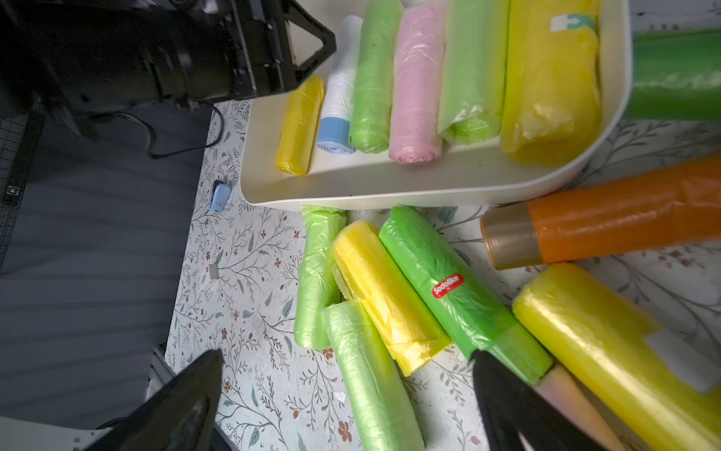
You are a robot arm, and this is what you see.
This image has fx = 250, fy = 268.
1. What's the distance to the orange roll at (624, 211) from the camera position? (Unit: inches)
approx. 5.5 in
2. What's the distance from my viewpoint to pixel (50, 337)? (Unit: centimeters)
approx. 49.9 cm
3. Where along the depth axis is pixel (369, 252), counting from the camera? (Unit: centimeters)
approx. 23.7 cm
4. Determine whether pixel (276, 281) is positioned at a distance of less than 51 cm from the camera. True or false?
true
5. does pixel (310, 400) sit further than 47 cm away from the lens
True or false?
false
